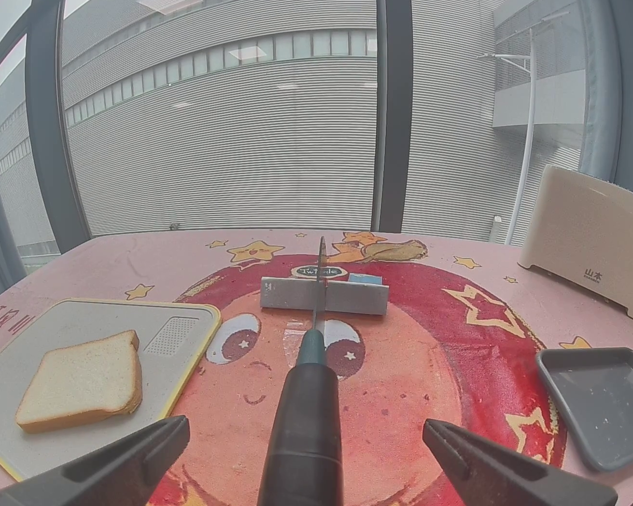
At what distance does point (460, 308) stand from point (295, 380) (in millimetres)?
208

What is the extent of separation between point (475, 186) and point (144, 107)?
119.4cm

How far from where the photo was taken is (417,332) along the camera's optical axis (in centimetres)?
19.0

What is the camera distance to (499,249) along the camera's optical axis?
38.2 centimetres

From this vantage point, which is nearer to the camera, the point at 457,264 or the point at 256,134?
the point at 457,264

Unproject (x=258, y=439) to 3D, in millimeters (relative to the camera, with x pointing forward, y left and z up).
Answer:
(105, 30, -96)

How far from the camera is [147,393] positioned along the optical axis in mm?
122

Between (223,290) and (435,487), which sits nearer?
(435,487)

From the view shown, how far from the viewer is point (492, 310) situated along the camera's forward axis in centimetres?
21.7

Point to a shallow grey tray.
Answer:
[612,402]

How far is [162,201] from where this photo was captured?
93.0cm

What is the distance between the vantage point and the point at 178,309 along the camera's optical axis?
0.209 m

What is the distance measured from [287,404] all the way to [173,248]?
385 millimetres

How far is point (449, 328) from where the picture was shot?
194mm

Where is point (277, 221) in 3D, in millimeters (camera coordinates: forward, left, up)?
(905, 138, 117)

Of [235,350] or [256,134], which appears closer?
[235,350]

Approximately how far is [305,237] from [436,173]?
0.553 metres

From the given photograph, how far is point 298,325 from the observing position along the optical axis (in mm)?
196
